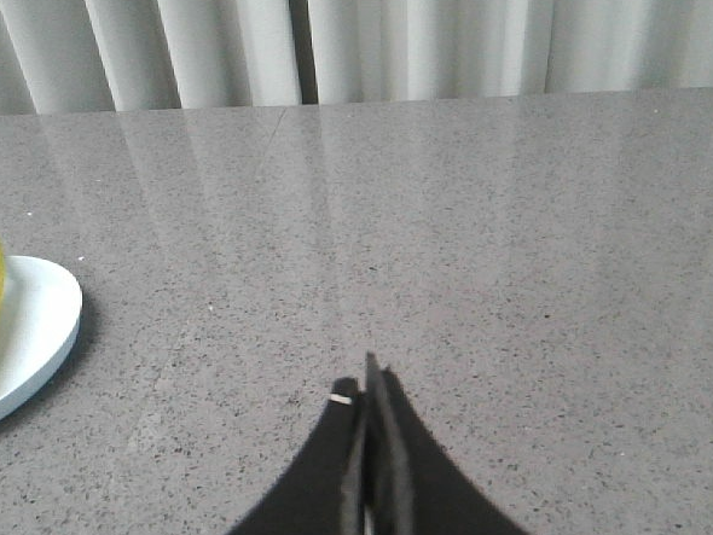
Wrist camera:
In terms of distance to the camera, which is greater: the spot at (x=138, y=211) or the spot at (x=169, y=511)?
spot at (x=138, y=211)
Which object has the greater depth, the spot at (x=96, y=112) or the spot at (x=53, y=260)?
spot at (x=96, y=112)
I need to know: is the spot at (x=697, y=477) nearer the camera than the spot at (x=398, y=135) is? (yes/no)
Yes
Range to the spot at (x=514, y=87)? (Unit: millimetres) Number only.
717
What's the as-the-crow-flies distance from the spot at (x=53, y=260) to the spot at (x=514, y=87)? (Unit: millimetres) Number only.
537
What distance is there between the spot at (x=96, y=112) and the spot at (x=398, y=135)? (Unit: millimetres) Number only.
403
